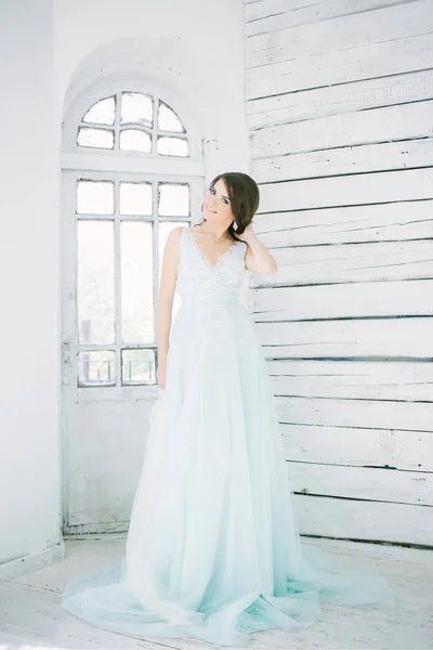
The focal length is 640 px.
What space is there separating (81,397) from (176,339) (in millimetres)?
1114

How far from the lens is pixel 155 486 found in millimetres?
2730

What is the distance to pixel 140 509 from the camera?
2742 millimetres

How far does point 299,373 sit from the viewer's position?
3594 millimetres

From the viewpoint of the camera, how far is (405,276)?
337 centimetres

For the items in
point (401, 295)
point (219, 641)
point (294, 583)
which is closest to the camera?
point (219, 641)

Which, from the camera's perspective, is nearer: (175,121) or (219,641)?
(219,641)

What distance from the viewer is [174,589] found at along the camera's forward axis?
101 inches

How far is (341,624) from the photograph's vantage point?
2.52m

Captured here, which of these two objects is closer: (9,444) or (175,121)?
(9,444)

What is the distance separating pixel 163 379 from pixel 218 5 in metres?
2.26

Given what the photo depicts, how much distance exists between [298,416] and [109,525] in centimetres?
128

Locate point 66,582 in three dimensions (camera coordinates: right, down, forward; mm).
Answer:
(-699, 1199, 2980)

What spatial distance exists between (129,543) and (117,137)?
2.33 meters

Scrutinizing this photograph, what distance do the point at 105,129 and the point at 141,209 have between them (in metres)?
0.51

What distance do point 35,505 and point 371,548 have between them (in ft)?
5.82

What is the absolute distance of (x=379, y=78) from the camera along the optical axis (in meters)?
3.44

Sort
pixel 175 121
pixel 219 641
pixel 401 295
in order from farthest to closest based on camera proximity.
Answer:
pixel 175 121 > pixel 401 295 > pixel 219 641

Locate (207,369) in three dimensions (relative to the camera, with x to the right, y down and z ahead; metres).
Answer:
(-0.04, 0.19, 2.77)

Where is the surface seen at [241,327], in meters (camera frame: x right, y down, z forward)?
(0.12, 0.01, 2.91)

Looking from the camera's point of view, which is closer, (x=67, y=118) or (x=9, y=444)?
(x=9, y=444)

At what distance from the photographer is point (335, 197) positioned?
139 inches

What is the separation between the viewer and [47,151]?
326cm
